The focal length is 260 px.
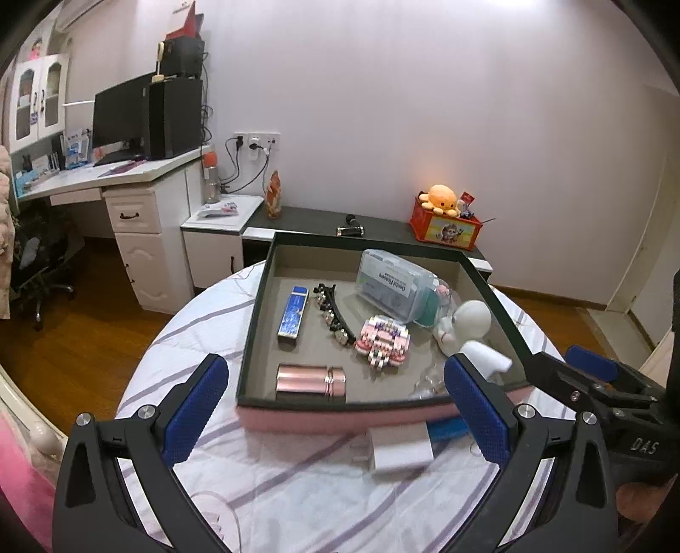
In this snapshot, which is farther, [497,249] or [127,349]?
[497,249]

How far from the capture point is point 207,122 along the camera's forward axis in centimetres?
106.8

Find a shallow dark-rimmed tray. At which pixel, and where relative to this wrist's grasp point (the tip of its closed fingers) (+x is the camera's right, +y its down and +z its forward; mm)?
(255, 323), offset (-70, 4, 95)

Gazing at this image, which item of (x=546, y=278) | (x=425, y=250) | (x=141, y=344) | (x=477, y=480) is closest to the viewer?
(x=477, y=480)

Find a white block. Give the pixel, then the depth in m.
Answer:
(400, 451), 0.169 m

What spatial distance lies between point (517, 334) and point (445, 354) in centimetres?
8.9

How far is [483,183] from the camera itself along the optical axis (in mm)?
1230

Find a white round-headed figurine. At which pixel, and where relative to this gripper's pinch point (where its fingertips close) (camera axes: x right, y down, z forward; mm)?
[470, 319], offset (140, 5, 110)

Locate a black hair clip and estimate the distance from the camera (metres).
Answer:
[334, 317], 0.288 metres

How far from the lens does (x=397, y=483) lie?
0.161 meters

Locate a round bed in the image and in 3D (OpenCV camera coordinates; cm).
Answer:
(298, 481), at (-2.7, 15.3, 15.5)

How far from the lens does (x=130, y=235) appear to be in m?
0.859

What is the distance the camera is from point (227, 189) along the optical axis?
1285mm

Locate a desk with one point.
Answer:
(106, 179)

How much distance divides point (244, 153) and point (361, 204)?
67.0 centimetres

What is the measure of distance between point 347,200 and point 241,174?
0.582 m

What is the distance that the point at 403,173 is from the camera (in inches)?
48.73

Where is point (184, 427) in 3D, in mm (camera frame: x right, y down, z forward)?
(-49, 48, 65)

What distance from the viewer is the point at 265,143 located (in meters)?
1.153

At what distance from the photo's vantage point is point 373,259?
30.7 cm

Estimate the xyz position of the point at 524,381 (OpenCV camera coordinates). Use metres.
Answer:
(0.179, 0.095, 0.184)

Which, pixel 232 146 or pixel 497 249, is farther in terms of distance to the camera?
pixel 497 249

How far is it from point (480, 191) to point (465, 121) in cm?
41.6
